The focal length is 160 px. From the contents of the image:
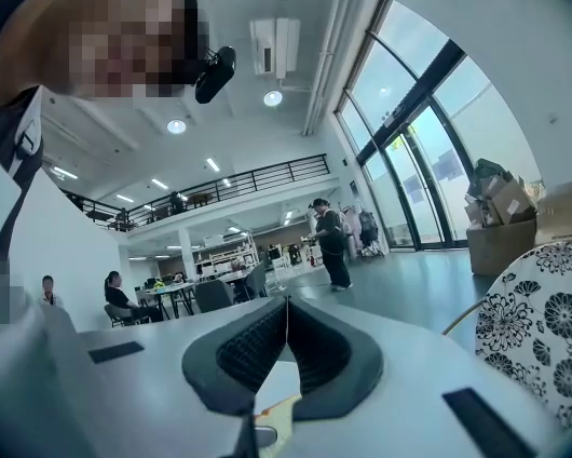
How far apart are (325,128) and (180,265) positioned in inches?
353.52

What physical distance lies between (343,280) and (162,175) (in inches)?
302.16

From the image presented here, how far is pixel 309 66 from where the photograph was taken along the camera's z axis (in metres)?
3.451

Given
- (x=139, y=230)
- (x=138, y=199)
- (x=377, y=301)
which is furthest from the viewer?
(x=138, y=199)

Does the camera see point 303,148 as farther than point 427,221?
Yes

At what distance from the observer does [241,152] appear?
507.6 cm

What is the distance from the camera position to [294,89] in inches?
146.91

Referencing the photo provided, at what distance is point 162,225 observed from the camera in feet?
14.909

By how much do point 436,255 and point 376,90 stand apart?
350.5 cm

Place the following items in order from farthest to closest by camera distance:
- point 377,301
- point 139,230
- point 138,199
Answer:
point 138,199
point 139,230
point 377,301

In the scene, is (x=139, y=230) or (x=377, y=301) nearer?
(x=377, y=301)

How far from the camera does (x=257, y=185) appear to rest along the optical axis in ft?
16.735

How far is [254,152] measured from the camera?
512.0 cm

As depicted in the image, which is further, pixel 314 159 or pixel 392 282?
pixel 314 159

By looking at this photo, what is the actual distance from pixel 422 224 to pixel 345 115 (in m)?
3.579

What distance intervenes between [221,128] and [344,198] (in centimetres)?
493.8

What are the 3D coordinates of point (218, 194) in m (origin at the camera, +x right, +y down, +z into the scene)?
(-2.216, -1.097, 5.025)

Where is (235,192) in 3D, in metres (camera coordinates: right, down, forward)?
(-1.661, -1.183, 5.146)

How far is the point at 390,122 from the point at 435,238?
7.862 feet

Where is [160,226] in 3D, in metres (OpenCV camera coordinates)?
(-4.106, -0.032, 4.551)

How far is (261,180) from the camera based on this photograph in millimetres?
5113

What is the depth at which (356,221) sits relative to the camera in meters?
3.963

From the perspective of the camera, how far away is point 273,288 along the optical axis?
13.539 feet
